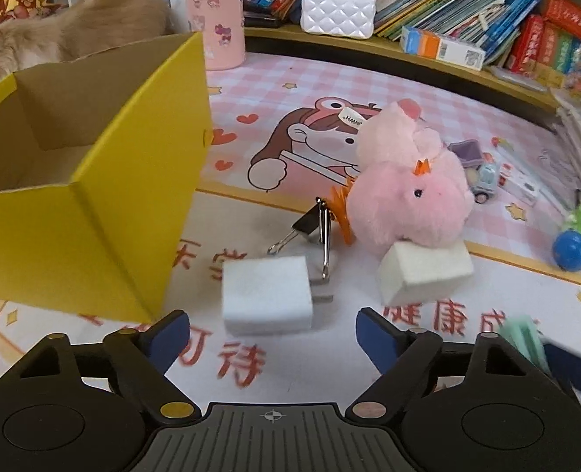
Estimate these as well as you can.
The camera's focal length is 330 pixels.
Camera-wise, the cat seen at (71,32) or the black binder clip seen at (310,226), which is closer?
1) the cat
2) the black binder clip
2

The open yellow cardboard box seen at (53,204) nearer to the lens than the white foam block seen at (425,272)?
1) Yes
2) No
1

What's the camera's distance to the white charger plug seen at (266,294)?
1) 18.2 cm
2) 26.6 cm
1

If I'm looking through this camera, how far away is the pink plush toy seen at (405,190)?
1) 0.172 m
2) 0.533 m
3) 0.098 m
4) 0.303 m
1

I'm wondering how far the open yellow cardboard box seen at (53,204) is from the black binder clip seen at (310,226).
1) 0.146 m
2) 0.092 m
1

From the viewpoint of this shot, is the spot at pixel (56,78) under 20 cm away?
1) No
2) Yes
1

